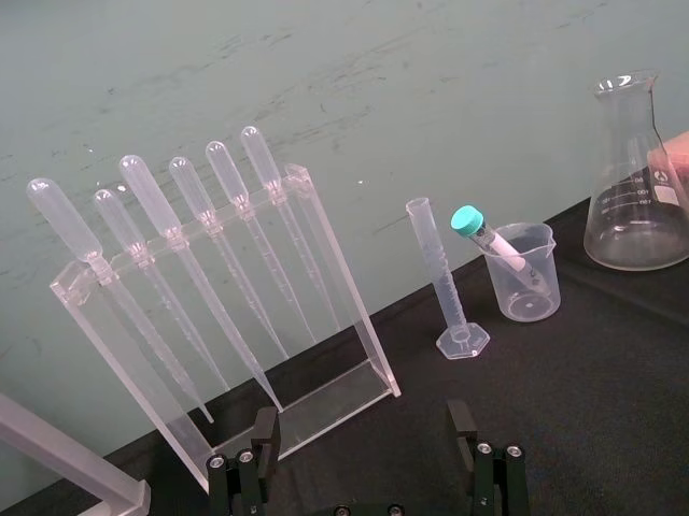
### what is distance of the point at column 436, row 87 to the camera
[mm] Use a full sentence.
The point at column 436, row 87 lies at roughly 621 millimetres from the camera.

### what is distance of the point at column 74, row 386 to the camera
[mm] Use a full sentence.
The point at column 74, row 386 lies at roughly 597 millimetres from the camera.

### what is distance of the point at column 281, row 373 to the camera
[mm] Use a full sentence.
The point at column 281, row 373 lies at roughly 387 millimetres from the camera.

### what is distance of the point at column 435, row 381 to the camera
[mm] Use a full sentence.
The point at column 435, row 381 lies at roughly 311 millimetres from the camera.

### what is distance of the point at column 580, row 208 to the camera
[mm] Use a full sentence.
The point at column 580, row 208 lies at roughly 442 millimetres from the camera.

### what is distance of the point at column 421, row 310 to the camera
[mm] Use a full sentence.
The point at column 421, row 310 lies at roughly 395 millimetres from the camera.

